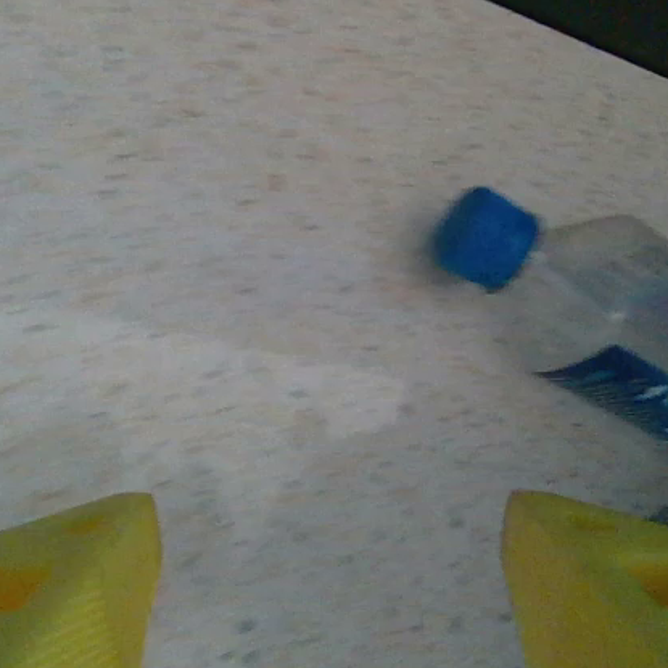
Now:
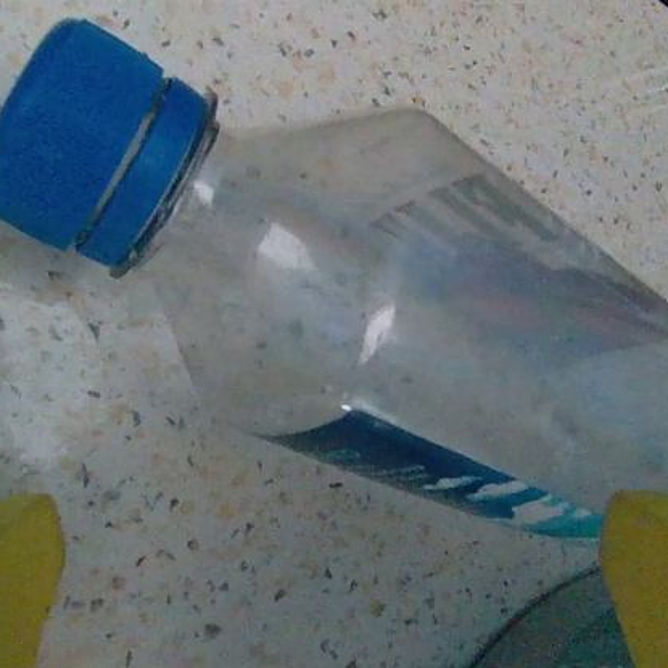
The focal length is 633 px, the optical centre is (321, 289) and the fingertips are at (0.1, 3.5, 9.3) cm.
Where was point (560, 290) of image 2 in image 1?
out of view
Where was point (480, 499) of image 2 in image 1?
out of view
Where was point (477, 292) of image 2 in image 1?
[662, 303]
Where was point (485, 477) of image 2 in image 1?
out of view
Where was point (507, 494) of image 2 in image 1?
out of view
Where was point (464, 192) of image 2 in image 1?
[651, 255]
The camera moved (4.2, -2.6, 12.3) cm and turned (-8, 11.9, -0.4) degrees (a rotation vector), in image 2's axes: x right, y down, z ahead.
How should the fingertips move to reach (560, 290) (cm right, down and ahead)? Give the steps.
In image 1: out of view, so can't triangulate
Depth ≈ 10.5 cm
Right of the camera = (x − centre x) × depth / focal length = (560 − 321) × 10.5 / 633 = 4.0 cm
Down from the camera = (y − centre y) × depth / focal length = (290 − 289) × 10.5 / 633 = 0.0 cm
From the fingertips = (right, down, depth) − fingertips = (4.0, 0.0, 10.5) − (0.1, 3.5, 9.3) = (3.9, -3.5, 1.2) cm
Between the fingers? no
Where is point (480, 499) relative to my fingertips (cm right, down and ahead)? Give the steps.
In image 1: out of view, so can't triangulate
Depth ≈ 10.3 cm
Right of the camera = (x − centre x) × depth / focal length = (480 − 321) × 10.3 / 633 = 2.6 cm
Down from the camera = (y − centre y) × depth / focal length = (499 − 289) × 10.3 / 633 = 3.4 cm
From the fingertips = (right, down, depth) − fingertips = (2.6, 3.4, 10.3) − (0.1, 3.5, 9.3) = (2.5, -0.1, 1.0) cm
Between the fingers? maybe
